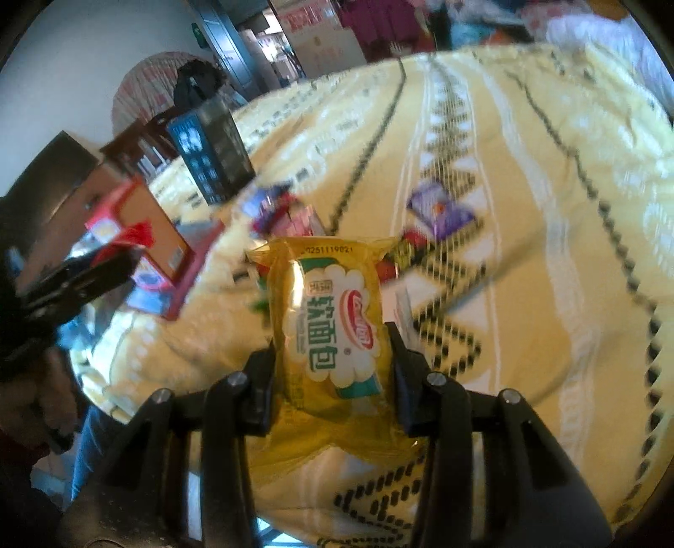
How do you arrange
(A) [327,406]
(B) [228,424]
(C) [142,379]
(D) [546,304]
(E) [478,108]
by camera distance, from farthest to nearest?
(E) [478,108], (C) [142,379], (D) [546,304], (A) [327,406], (B) [228,424]

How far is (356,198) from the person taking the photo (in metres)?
0.311

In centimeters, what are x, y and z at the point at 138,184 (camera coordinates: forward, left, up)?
(24.9, 24.8, 10.6)

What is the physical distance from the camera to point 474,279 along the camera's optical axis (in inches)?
7.24

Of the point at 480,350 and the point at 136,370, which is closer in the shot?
the point at 480,350

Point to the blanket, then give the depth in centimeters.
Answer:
(527,253), 17.6 centimeters

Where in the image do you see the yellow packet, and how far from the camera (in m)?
[333, 333], 0.088 m

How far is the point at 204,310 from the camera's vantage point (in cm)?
27.5

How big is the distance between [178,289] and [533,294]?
15.46 inches

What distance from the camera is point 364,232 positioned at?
0.269 metres

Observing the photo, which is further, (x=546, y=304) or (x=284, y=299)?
(x=546, y=304)

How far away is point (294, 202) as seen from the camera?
0.347 metres

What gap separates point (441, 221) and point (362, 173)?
15.7cm

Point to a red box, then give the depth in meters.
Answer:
(159, 223), 0.287 meters

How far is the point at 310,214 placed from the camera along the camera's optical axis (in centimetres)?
30.1

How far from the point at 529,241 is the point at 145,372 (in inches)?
16.65

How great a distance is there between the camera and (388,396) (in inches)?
3.26

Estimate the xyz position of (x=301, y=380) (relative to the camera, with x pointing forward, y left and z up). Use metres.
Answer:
(0.082, 0.011, -0.039)

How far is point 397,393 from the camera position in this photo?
79 millimetres

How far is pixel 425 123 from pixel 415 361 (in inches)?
17.30
